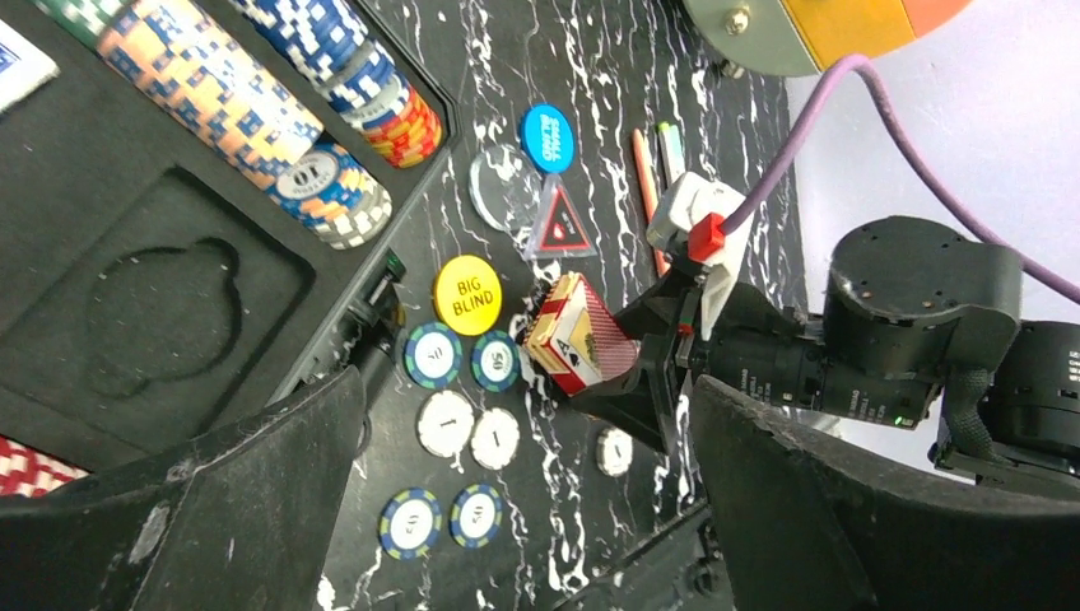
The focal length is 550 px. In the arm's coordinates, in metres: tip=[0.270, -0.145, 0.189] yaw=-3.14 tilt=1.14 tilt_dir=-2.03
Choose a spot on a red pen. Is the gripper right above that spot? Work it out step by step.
Red pen: pixel (643, 178)
Spot straight below the gripper: (280, 363)
Offset right in the picture ≈ 0.300 m
Offset up in the picture ≈ 0.159 m
Picture right, in the arm's axes = (cos(yaw), sin(yaw)) = (cos(-3.14), sin(-3.14)) = (-1.000, -0.002)
Picture up, in the arm's axes = (-sin(yaw), cos(yaw)) = (0.002, -1.000)
Move = offset right · picture right + offset up · picture up = 0.300 · (-1.000, -0.002) + 0.159 · (0.002, -1.000) = (-0.300, -0.160) m
Goal = tip + move = (0.270, -0.145) + (-0.300, -0.160) = (-0.030, -0.305) m
Distance to move = √((-0.300)² + (-0.160)²) = 0.340 m
Lined up (within 0.02 m)? 0.340 ≥ 0.02, so no
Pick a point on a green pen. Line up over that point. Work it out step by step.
Green pen: pixel (669, 147)
Spot straight below the gripper: (280, 363)
Offset right in the picture ≈ 0.338 m
Offset up in the picture ≈ 0.196 m
Picture right, in the arm's axes = (cos(yaw), sin(yaw)) = (cos(-3.14), sin(-3.14)) = (-1.000, -0.002)
Picture up, in the arm's axes = (-sin(yaw), cos(yaw)) = (0.002, -1.000)
Move = offset right · picture right + offset up · picture up = 0.338 · (-1.000, -0.002) + 0.196 · (0.002, -1.000) = (-0.338, -0.197) m
Goal = tip + move = (0.270, -0.145) + (-0.338, -0.197) = (-0.068, -0.342) m
Distance to move = √((-0.338)² + (-0.197)²) = 0.391 m
Lined up to begin with (within 0.02 m)? 0.391 ≥ 0.02, so no
